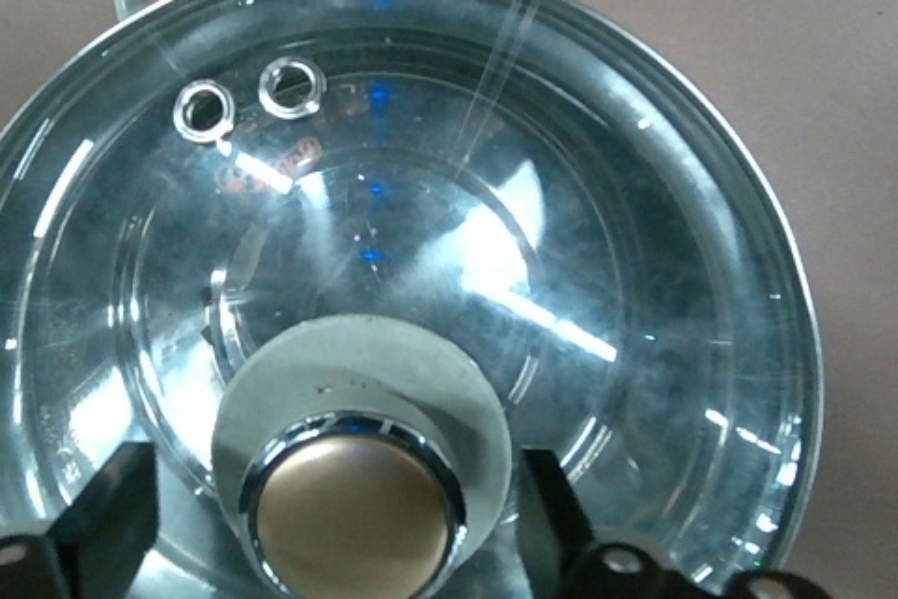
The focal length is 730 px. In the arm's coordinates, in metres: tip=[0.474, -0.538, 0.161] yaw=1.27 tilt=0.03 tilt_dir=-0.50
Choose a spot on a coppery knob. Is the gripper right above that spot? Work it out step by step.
Coppery knob: pixel (350, 514)
Going straight down, the gripper lands at: (337, 496)
Offset right in the picture ≈ 0.004 m
Offset up in the picture ≈ 0.013 m, after correcting for the viewing angle (in raw pixels, the point is below the landing spot)
Picture right, in the arm's axes = (cos(yaw), sin(yaw)) = (cos(1.27), sin(1.27)) = (0.296, 0.955)
Picture up, in the arm's axes = (-sin(yaw), cos(yaw)) = (-0.955, 0.296)
Move = offset right * picture right + offset up * picture up = 0.004 * (0.296, 0.955) + 0.013 * (-0.955, 0.296) = (-0.011, 0.008) m
New position = tip + move = (0.474, -0.538) + (-0.011, 0.008) = (0.463, -0.530) m
Distance to move = sqrt((-0.011)^2 + 0.008^2) = 0.014 m
Lined up (within 0.02 m)? 0.014 < 0.02, so yes
